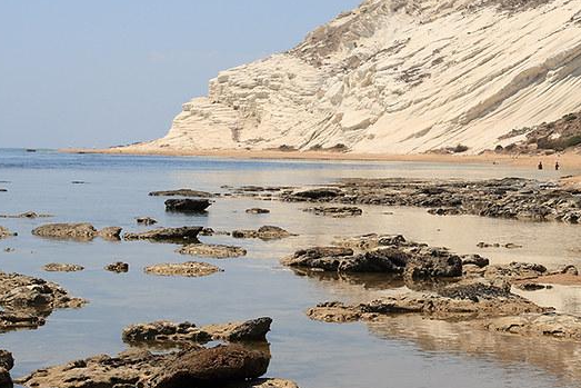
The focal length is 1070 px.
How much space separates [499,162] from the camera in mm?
54307

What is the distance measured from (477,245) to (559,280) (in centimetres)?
481

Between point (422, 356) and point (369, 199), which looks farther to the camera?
point (369, 199)

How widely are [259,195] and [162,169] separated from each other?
2764cm

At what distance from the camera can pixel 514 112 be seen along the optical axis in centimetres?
6541

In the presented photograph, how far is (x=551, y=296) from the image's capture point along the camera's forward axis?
13435 millimetres

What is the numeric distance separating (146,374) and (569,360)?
12.8 ft

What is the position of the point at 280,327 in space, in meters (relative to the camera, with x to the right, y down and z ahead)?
(-0.11, 1.50, 12.06)

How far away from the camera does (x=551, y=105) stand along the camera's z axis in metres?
63.9

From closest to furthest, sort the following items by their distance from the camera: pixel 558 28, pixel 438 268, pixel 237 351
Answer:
pixel 237 351
pixel 438 268
pixel 558 28

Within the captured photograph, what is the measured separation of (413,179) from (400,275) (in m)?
25.9

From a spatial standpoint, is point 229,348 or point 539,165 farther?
point 539,165

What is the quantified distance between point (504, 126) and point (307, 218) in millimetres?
40651

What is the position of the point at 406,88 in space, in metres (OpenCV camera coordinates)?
(8.30, -7.60, 76.39)

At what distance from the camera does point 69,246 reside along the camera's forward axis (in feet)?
67.8

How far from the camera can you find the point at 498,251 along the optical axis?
60.3 ft

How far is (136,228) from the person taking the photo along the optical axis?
24406mm

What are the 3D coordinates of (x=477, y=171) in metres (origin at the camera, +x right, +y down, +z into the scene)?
(8.30, -0.99, 47.01)

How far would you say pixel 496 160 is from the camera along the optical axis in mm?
56173

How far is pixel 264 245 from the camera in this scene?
67.7 ft

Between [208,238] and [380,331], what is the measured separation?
10626mm

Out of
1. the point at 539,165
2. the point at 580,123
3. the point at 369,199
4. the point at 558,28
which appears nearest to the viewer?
the point at 369,199

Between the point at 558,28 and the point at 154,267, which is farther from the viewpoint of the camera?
the point at 558,28
